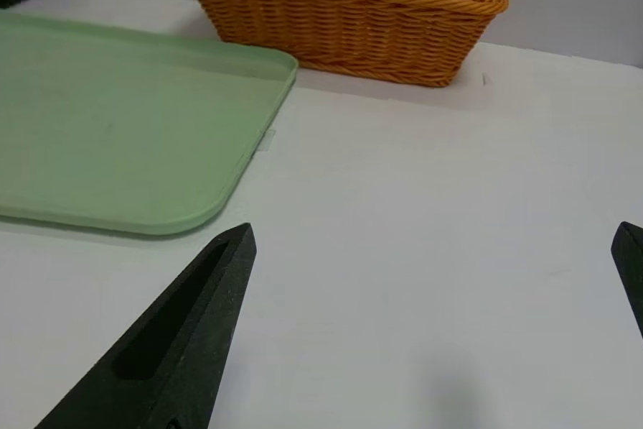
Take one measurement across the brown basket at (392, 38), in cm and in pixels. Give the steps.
Actual size: about 23.4 cm
Opposite edges: (226, 41), (476, 41)
Apparent size = 476 - 226 = 250 px
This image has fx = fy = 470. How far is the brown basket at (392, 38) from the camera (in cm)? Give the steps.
Depth = focal length * actual size / apparent size = 470 * 23.4 / 250 = 44.0 cm
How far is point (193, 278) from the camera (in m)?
0.101
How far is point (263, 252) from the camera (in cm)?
25.3
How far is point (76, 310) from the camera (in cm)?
20.9
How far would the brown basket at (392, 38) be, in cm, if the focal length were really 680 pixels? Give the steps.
Depth = focal length * actual size / apparent size = 680 * 23.4 / 250 = 63.6 cm
